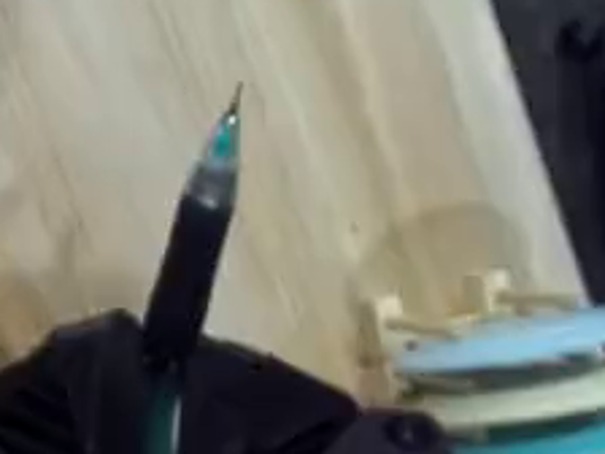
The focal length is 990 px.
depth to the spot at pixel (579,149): 173 cm.
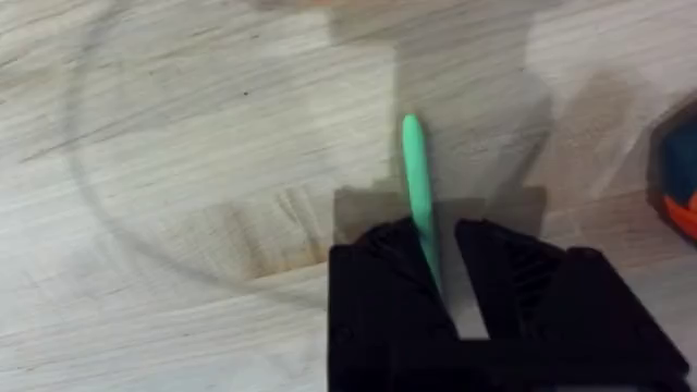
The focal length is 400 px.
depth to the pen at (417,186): 20 cm.
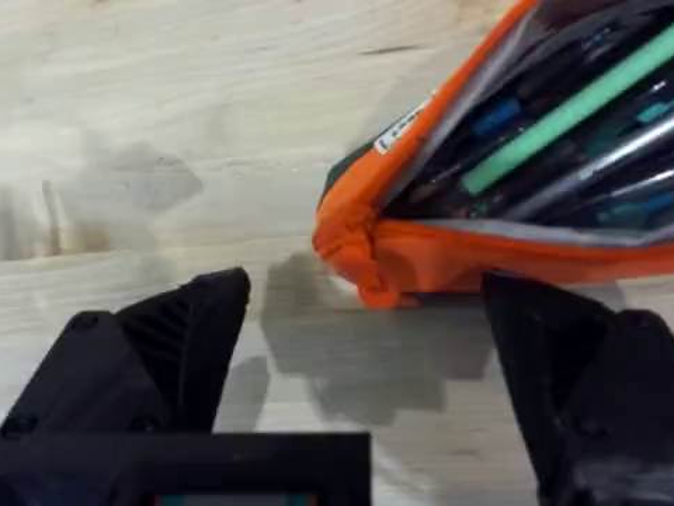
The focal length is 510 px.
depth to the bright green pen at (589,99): 20 cm.
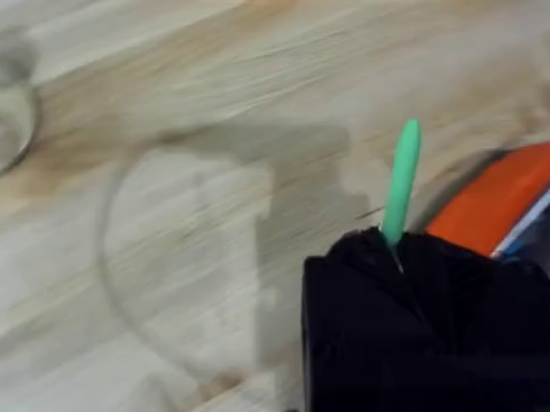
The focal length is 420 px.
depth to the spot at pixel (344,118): 40 cm.
